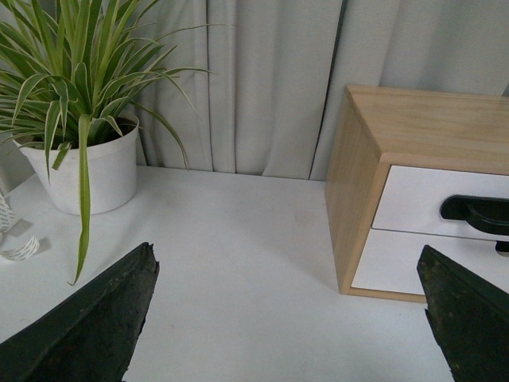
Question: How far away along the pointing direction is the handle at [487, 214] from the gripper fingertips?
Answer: About 0.178 m

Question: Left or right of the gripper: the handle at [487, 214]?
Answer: Right

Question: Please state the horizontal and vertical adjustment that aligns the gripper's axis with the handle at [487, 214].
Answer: 0.218 m to the right, then 0.100 m down

